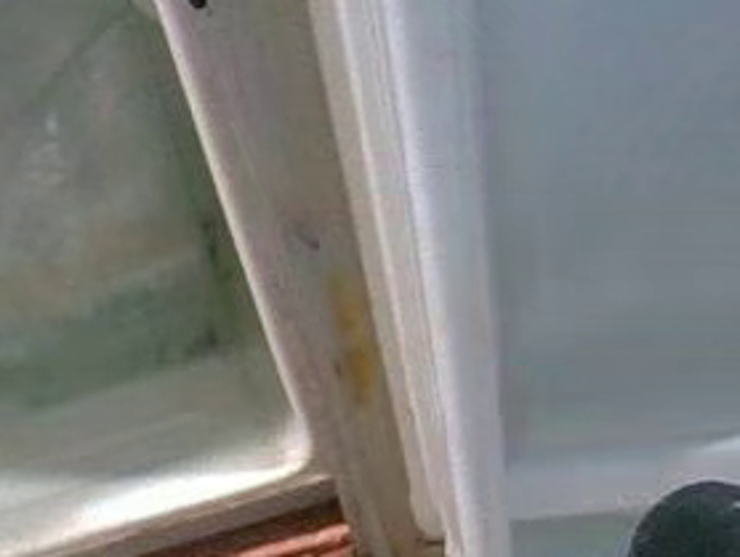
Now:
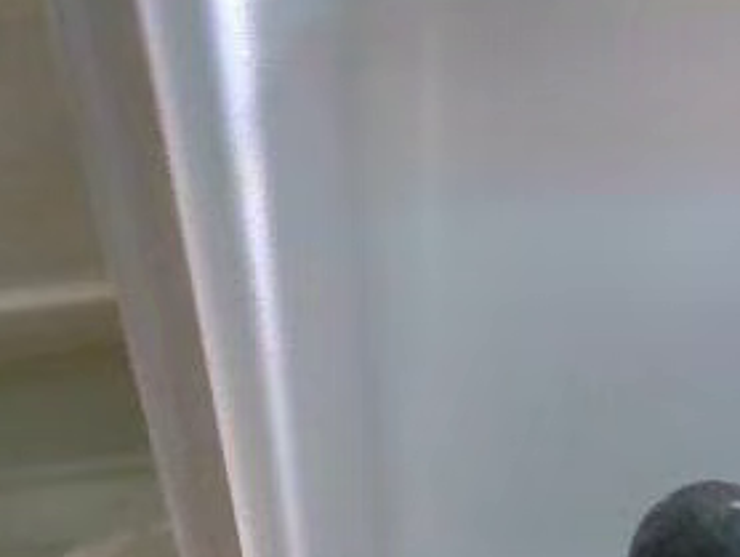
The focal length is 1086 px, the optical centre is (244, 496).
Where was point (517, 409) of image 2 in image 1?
out of view
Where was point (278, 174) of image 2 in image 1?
out of view
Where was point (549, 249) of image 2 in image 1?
out of view
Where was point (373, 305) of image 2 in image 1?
out of view
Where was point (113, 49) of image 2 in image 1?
out of view
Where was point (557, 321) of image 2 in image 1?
out of view
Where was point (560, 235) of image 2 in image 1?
out of view
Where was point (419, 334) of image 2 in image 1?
out of view
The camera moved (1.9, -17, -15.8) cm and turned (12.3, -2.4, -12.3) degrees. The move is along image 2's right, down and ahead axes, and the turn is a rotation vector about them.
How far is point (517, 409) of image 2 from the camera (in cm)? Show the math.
Match in image 1: out of view, so can't triangulate
Estimated depth: about 28.7 cm
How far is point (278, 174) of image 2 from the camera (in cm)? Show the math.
Match in image 1: out of view, so can't triangulate
Estimated depth: about 19.4 cm
